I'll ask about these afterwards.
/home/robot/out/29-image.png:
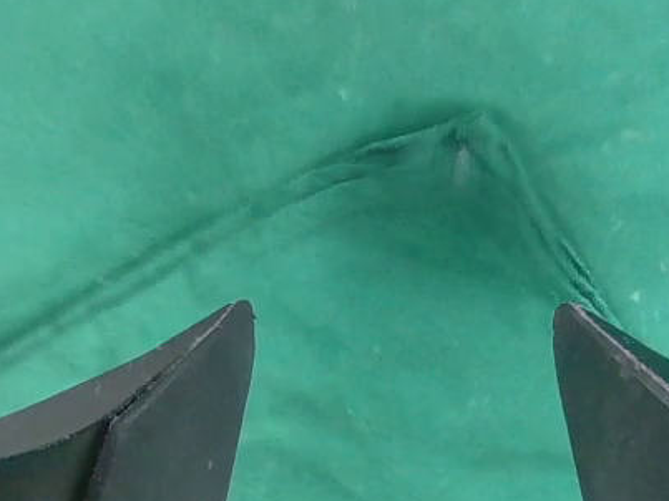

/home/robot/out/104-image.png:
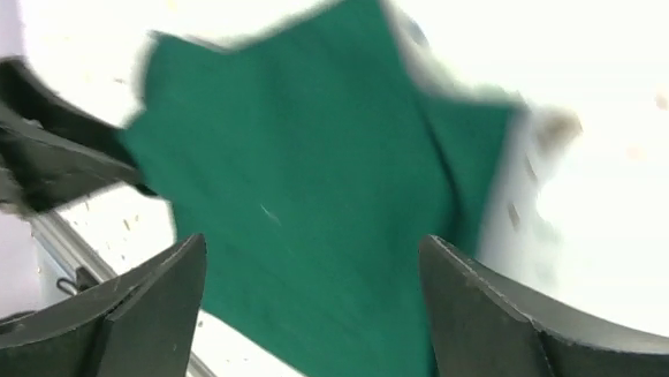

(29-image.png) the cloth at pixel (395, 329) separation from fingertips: 5.5 centimeters
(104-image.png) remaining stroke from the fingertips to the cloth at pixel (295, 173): 10.5 centimeters
